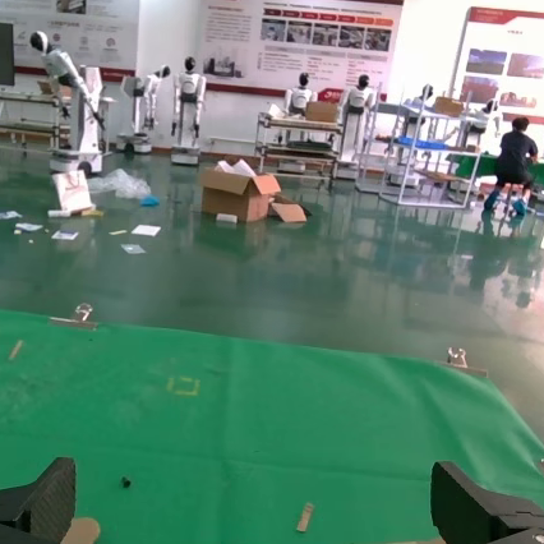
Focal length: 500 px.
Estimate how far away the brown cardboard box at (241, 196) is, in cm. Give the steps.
Real size ≈ 56.5 cm
Opposite edges: (203, 193), (268, 199)
Size in the image = √((268 - 203)² + (199 - 193)²) = 65 px
Depth = focal length × real size / size in the image = 500 × 56.5 / 65 = 434.6 cm
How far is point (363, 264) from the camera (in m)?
3.938
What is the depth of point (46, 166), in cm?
598.2
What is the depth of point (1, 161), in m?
5.936
